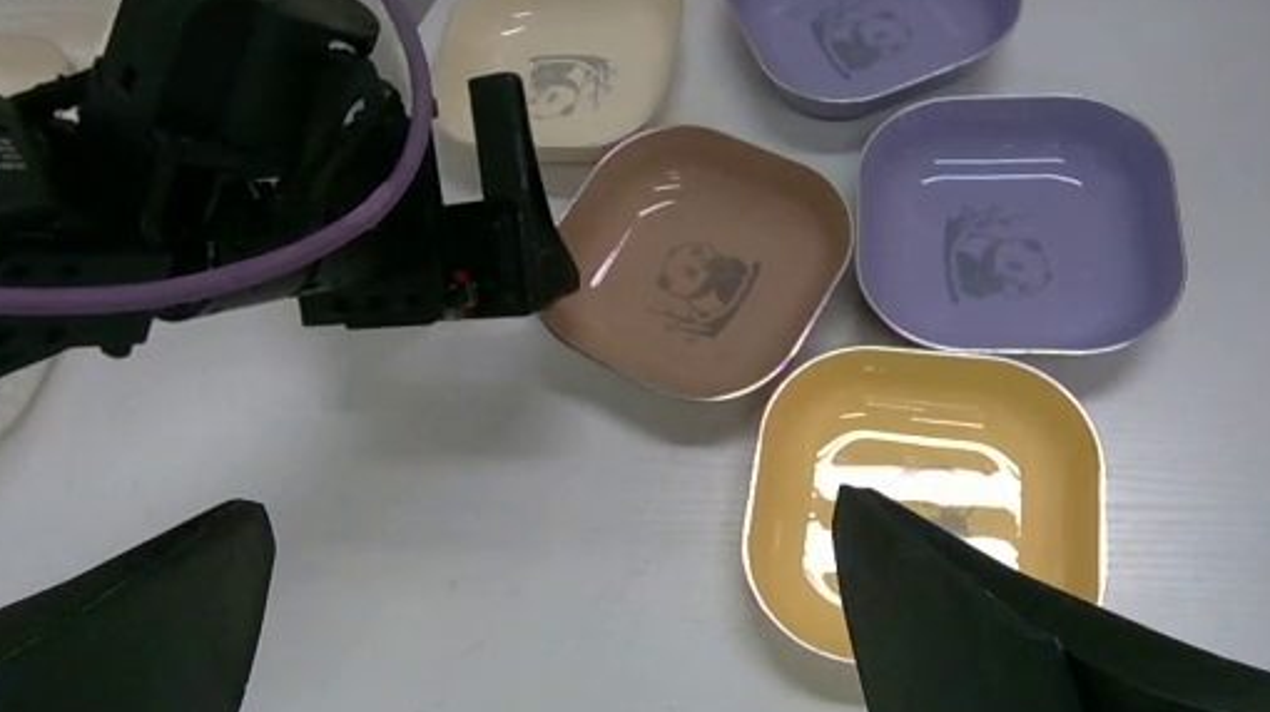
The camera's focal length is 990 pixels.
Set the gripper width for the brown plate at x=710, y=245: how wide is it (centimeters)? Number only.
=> 13.9
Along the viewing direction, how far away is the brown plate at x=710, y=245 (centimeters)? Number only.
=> 52.4
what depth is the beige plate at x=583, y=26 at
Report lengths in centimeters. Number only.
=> 60.9
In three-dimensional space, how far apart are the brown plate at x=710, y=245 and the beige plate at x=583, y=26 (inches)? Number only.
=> 7.3
